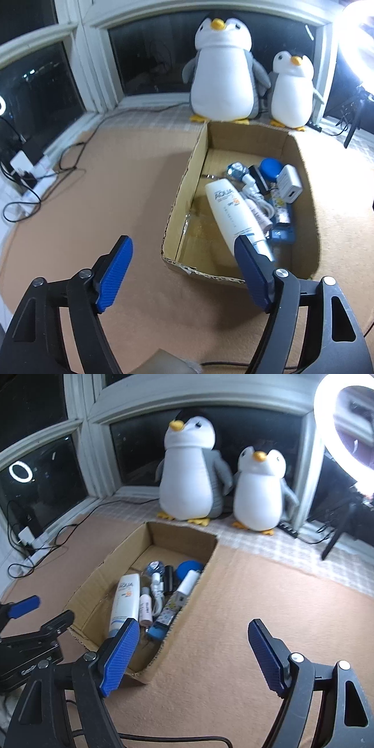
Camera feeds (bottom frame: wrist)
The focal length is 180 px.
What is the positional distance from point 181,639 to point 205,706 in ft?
0.358

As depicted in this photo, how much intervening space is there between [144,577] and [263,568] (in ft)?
0.778

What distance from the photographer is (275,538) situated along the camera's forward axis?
16.00 inches

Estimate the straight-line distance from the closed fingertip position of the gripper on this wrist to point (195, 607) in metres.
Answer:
0.168

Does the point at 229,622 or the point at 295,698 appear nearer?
the point at 295,698

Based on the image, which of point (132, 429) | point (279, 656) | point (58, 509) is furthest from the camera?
point (58, 509)

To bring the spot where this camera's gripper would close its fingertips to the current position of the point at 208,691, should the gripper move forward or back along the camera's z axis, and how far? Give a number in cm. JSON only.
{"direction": "forward", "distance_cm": 6.6}

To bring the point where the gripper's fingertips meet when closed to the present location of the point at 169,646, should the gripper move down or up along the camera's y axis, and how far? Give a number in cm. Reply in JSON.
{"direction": "down", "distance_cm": 7.9}

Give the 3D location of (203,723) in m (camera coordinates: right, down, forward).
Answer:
(0.019, 0.211, 0.158)

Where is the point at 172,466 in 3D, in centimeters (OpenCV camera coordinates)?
(-3.7, -23.3, 39.1)

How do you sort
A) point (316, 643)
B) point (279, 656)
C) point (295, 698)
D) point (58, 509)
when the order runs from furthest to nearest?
1. point (58, 509)
2. point (316, 643)
3. point (279, 656)
4. point (295, 698)

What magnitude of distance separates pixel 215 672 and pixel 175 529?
10.61 inches

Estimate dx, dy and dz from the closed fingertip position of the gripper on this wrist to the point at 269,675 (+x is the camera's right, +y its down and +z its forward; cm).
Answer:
(3.5, 1.0, -5.9)

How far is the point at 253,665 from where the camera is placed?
211 millimetres

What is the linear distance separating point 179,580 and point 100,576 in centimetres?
14.5

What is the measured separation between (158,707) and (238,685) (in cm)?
11.6

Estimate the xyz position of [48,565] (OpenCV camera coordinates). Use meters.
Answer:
(-0.414, 0.004, 0.411)

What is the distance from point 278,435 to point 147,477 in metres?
0.480

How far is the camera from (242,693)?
183mm

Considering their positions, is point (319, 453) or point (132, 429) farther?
point (132, 429)

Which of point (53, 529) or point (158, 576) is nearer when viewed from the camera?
point (158, 576)

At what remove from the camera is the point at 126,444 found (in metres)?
0.543

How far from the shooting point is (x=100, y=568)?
0.962ft

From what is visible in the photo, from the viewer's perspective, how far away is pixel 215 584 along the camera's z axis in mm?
321

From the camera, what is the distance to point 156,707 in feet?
0.586

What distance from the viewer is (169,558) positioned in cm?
36.9

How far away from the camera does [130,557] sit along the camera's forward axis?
35.7 cm
